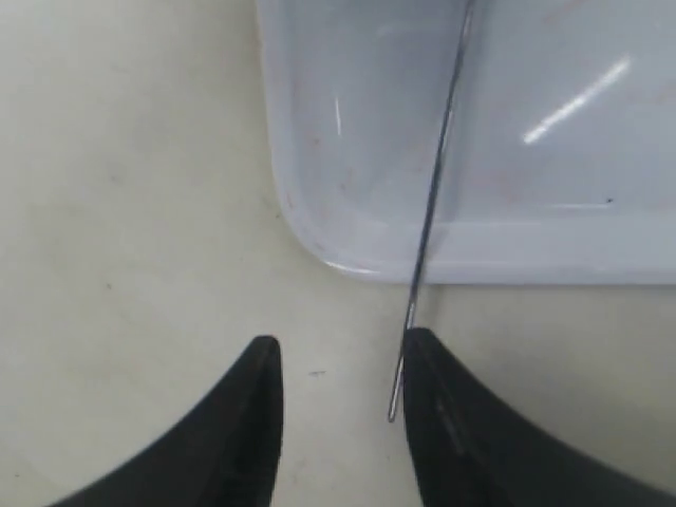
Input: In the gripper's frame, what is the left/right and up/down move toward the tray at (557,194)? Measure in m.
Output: 0.059 meters right / 0.034 meters up
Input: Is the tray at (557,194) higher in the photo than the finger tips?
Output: yes
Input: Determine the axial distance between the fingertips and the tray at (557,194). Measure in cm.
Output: 3.5 centimeters
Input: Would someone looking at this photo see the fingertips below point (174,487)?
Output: no
